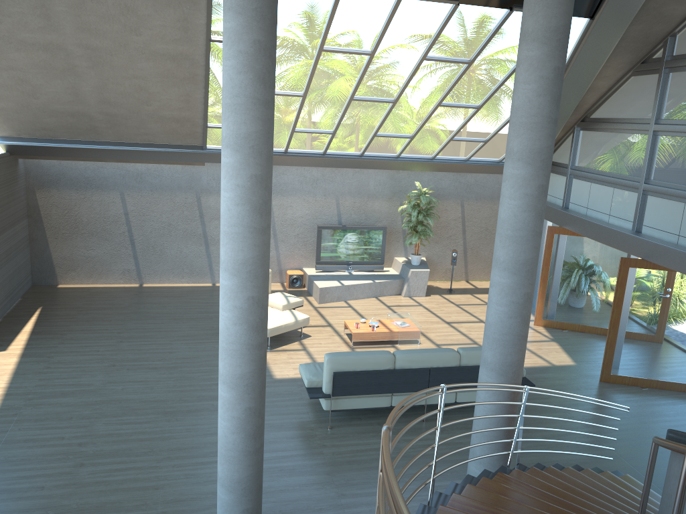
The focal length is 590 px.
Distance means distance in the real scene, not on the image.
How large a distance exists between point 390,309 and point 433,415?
14.4 feet

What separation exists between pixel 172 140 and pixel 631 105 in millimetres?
7853

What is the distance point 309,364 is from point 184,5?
4784 millimetres

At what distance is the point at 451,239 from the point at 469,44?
633 cm

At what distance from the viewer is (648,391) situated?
8.92 meters

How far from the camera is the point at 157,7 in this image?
7.33 m

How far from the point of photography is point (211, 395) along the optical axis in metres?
7.97

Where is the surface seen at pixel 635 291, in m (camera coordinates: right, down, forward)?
(4.32, 0.51, 8.78)

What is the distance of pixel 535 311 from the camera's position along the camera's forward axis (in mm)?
11520

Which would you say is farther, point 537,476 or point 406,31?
point 406,31

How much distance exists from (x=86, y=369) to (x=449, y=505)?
21.1 ft

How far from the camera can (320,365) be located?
7.73 m

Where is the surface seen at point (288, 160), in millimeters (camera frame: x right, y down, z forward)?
(-1077, -1909, 11719)

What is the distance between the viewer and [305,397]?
806 cm

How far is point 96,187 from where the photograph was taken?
39.5 ft

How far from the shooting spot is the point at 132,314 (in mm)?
10860

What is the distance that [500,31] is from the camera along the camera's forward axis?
816 cm

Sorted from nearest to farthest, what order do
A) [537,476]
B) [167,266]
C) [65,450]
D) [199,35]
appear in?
[537,476] → [65,450] → [199,35] → [167,266]

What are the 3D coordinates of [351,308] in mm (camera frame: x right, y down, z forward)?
(169, 1031, 11954)

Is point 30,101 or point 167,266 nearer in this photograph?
point 30,101

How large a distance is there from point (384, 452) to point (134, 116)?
9.60m

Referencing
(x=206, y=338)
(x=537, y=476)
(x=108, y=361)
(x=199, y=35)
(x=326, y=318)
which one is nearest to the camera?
(x=537, y=476)
